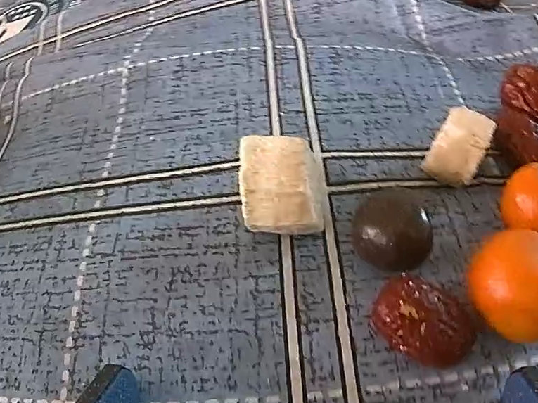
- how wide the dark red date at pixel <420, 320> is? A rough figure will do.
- 0.02m
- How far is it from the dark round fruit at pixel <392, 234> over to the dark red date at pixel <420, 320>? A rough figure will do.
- 0.03m
